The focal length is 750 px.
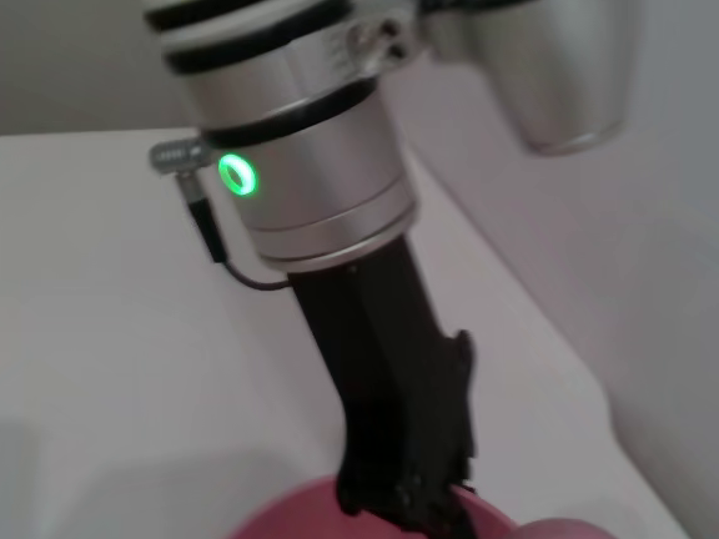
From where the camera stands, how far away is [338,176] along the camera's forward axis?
242 millimetres

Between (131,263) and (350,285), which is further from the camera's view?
(131,263)

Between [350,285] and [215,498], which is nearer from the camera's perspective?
[350,285]

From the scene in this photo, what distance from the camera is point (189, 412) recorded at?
1.584 ft

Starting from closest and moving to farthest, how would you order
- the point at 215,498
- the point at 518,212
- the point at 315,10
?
the point at 315,10 → the point at 215,498 → the point at 518,212

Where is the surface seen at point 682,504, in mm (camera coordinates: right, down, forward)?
(214, 156, 504)

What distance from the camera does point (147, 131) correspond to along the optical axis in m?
0.718

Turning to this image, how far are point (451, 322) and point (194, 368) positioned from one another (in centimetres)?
20.1

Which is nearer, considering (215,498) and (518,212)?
(215,498)

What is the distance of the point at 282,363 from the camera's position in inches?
20.70

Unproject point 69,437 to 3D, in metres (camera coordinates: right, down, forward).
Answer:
(-0.172, 0.100, 0.455)

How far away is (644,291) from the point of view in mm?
522

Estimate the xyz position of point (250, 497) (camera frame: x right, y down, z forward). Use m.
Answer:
(-0.063, 0.133, 0.445)

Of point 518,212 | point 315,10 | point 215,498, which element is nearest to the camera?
point 315,10

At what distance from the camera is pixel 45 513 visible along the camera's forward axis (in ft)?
1.371

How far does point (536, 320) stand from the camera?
0.611m

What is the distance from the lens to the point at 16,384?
1.565 ft

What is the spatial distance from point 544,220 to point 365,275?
0.385 meters

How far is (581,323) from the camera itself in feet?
1.936

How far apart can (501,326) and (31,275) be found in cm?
35.2

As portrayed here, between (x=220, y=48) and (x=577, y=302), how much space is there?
437 millimetres

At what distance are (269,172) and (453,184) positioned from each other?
1.673ft

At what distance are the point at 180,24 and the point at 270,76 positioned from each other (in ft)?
0.095
